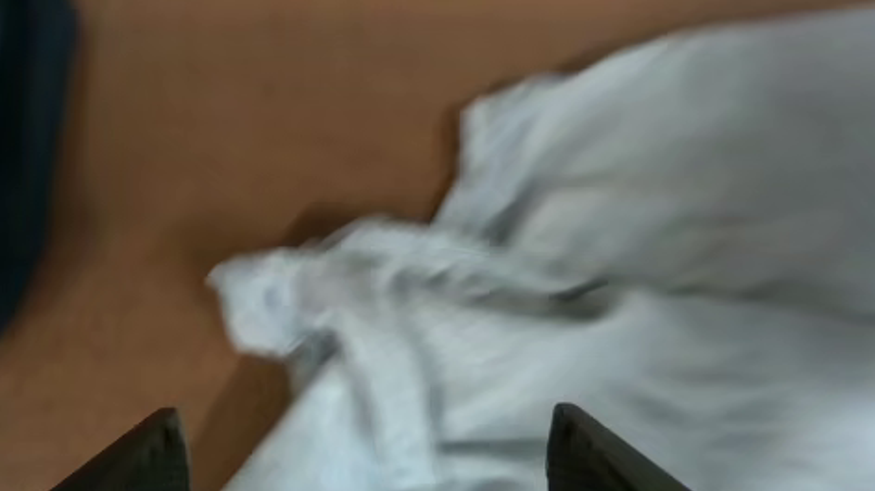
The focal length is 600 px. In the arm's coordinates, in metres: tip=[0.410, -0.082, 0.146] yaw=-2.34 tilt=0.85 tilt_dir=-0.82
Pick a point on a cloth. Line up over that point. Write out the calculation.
Cloth: at (677, 269)
Where the gripper would land: (343, 457)
Error right in the picture ≈ 0.156 m
Error up in the picture ≈ 0.085 m
Picture right, in the arm's axes = (cos(yaw), sin(yaw)) = (cos(-2.34), sin(-2.34)) = (-0.696, -0.718)
Picture up, in the arm's axes = (-sin(yaw), cos(yaw)) = (0.718, -0.696)
Move = error right × picture right + error up × picture up = 0.156 × (-0.696, -0.718) + 0.085 × (0.718, -0.696) = (-0.048, -0.171) m
Target = tip + move = (0.410, -0.082) + (-0.048, -0.171) = (0.362, -0.253) m
Distance to move = √((-0.048)² + (-0.171)²) = 0.178 m
Lined up before moving (within 0.02 m)? 0.178 ≥ 0.02, so no
